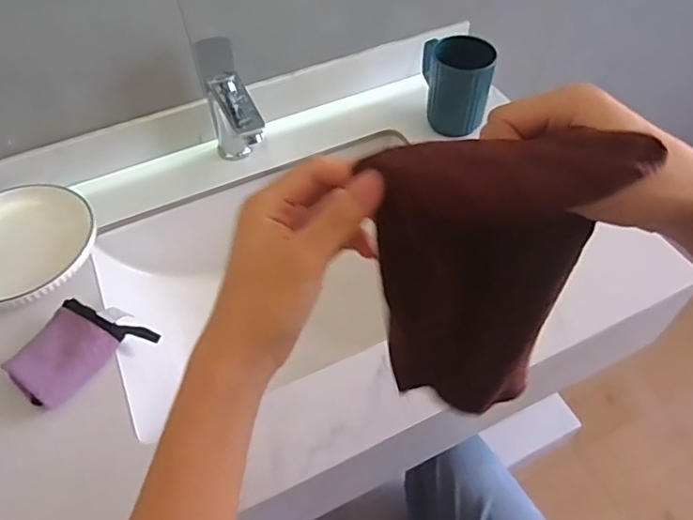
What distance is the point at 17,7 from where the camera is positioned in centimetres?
60.4

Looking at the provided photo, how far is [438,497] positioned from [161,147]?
611 millimetres

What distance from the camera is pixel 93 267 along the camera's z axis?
657mm

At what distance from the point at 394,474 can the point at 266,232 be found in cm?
68.6

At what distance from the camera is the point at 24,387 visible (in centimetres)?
53.7

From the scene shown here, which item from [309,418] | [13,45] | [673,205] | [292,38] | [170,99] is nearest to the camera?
[673,205]

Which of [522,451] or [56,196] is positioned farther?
[522,451]

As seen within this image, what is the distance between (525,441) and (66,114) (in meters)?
0.923

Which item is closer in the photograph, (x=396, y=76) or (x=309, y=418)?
(x=309, y=418)

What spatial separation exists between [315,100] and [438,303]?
1.813ft

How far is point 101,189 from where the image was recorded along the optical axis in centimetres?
67.9

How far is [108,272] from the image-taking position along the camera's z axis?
68.2 cm

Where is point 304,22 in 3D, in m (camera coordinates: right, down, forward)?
(-0.064, -0.364, 0.834)

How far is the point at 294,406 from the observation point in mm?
522

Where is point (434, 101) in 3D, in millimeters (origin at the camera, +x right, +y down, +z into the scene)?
(122, -220, 757)

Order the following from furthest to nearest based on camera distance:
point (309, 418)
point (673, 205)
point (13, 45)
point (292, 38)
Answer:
1. point (292, 38)
2. point (13, 45)
3. point (309, 418)
4. point (673, 205)

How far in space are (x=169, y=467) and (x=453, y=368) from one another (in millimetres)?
202

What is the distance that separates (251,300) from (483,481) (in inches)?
21.57

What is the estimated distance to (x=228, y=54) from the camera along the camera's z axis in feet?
2.194

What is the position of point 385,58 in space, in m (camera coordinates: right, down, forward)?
(0.058, -0.299, 0.811)

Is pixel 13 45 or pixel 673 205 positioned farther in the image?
pixel 13 45

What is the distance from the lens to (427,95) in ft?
2.526

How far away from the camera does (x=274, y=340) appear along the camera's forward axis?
0.949ft
